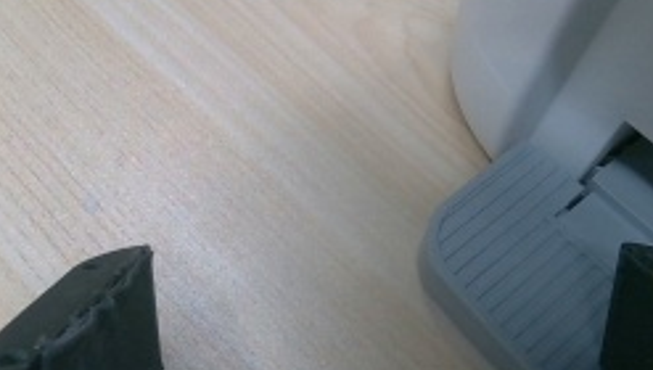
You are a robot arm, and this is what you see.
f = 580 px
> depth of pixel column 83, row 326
~64 mm.
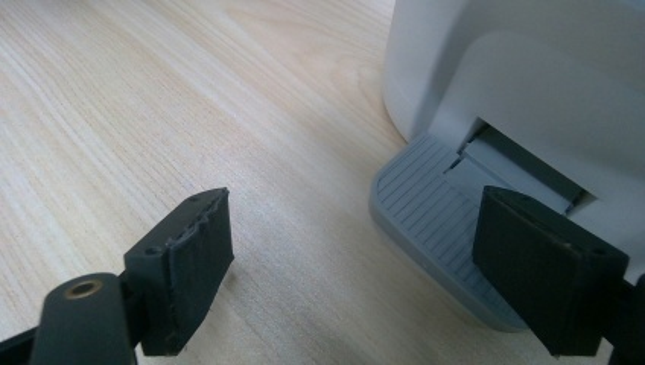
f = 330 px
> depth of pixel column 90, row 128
~137 mm.
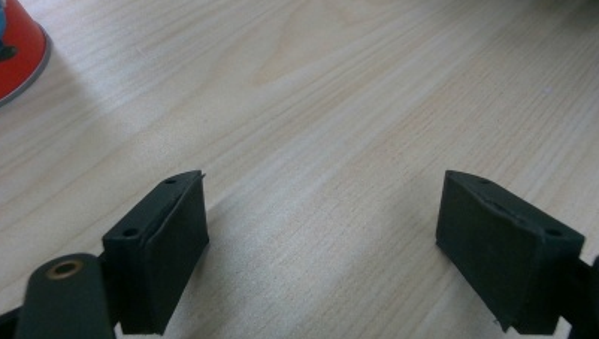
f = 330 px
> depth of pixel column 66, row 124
~128 mm.
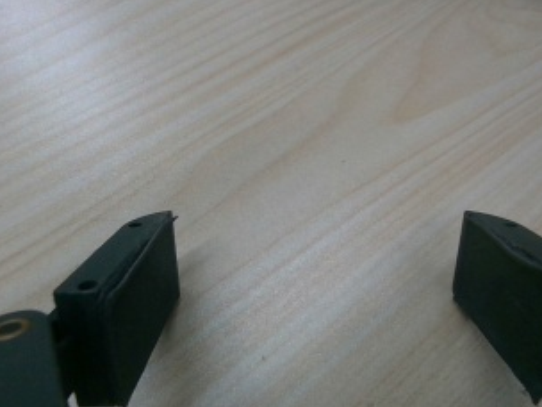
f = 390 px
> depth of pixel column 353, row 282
~107 mm.
